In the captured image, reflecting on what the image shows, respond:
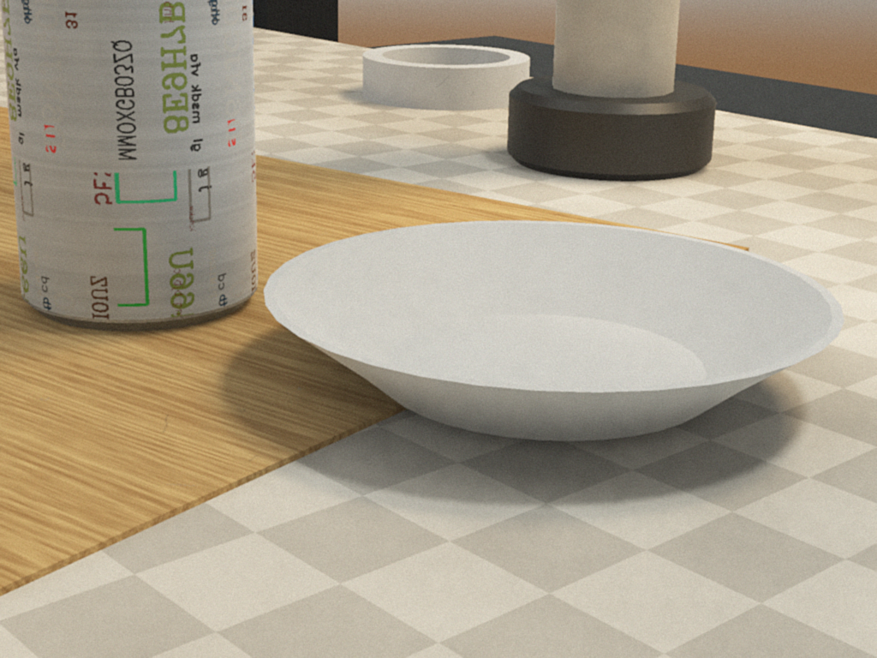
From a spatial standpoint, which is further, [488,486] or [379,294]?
[379,294]

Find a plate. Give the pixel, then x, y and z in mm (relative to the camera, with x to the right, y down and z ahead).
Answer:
(552,323), at (34, -2, 439)

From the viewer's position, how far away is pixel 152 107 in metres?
0.41

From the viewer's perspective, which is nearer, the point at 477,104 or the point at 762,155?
the point at 762,155

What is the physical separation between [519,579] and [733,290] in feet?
0.54

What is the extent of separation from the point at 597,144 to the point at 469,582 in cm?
38.2

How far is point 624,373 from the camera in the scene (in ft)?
1.31

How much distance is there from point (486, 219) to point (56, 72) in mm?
210

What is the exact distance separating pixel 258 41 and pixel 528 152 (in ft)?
1.55

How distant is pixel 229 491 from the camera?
0.34 meters

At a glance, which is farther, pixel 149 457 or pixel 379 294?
pixel 379 294

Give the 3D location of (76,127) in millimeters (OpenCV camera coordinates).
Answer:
(-103, -57, 413)

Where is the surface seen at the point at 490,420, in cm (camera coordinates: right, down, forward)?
(1.3, 2.2, 35.4)

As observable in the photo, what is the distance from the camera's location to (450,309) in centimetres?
44.3

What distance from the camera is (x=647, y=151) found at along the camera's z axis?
64.9cm

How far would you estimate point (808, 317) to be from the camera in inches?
15.51

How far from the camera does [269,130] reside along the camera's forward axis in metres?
0.75

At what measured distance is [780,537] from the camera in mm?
318
